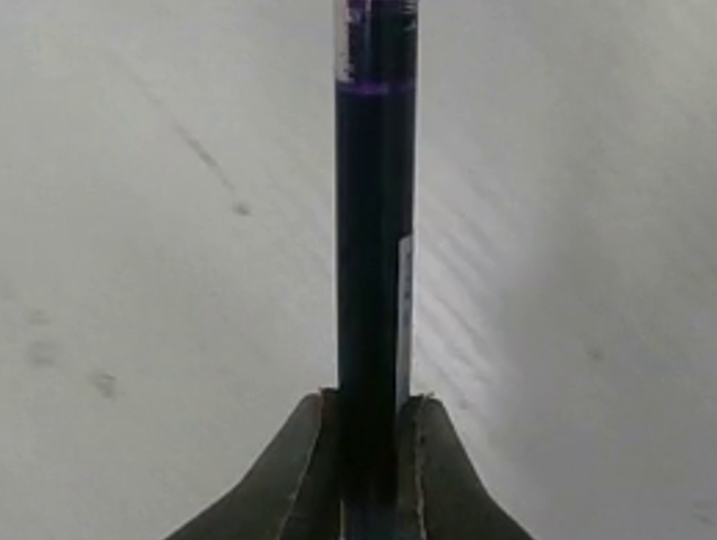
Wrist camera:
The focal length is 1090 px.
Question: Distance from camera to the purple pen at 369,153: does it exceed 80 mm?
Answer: Yes

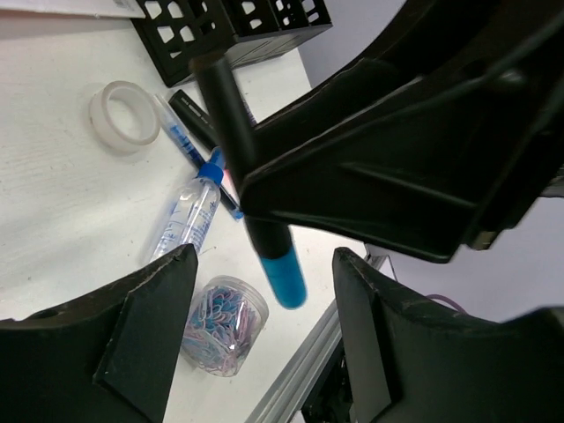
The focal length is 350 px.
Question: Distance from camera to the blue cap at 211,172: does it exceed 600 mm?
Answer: No

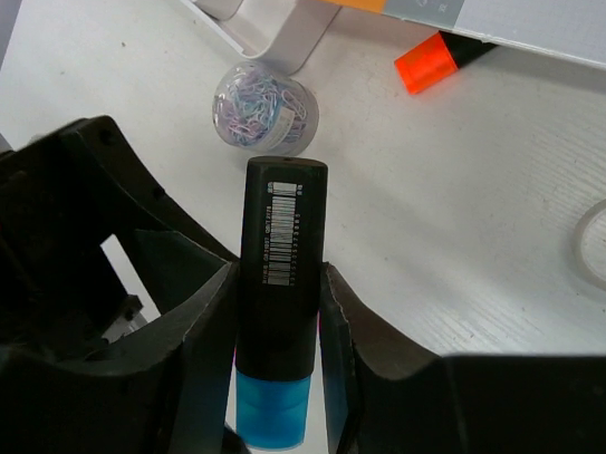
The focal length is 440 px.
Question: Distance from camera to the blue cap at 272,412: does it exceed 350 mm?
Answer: No

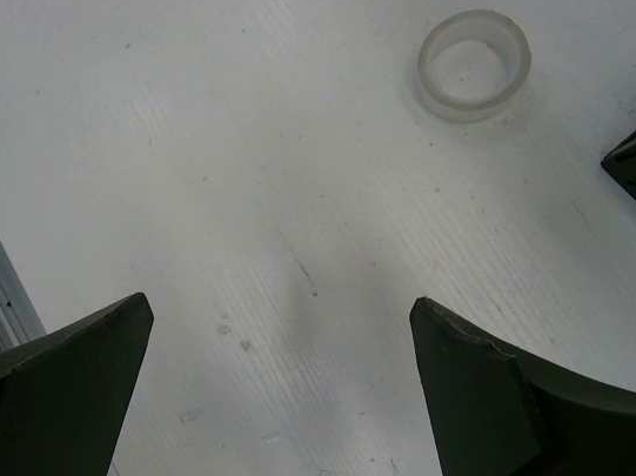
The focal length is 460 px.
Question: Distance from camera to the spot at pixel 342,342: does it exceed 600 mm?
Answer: No

